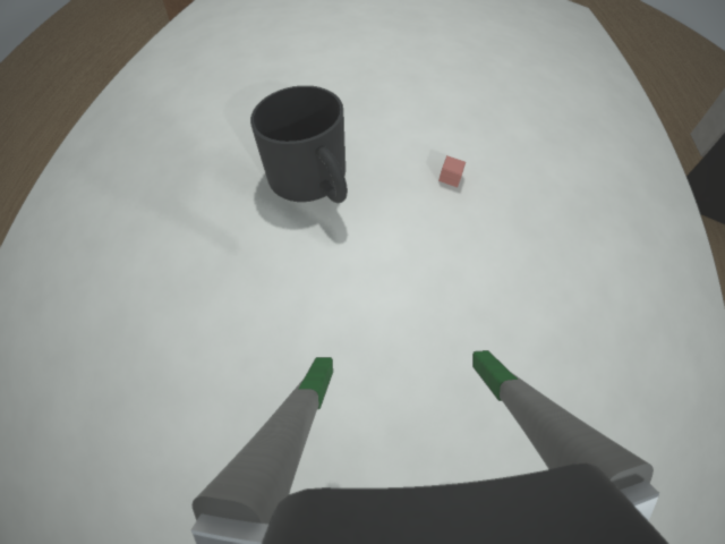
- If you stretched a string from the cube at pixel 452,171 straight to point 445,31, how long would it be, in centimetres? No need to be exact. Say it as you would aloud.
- thirty-five centimetres
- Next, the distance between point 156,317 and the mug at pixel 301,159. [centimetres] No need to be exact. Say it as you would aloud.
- nineteen centimetres
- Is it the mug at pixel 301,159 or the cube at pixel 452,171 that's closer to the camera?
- the mug
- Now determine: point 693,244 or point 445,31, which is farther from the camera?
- point 445,31
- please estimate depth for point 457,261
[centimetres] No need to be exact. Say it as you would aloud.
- thirty-one centimetres
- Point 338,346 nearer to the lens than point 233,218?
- yes
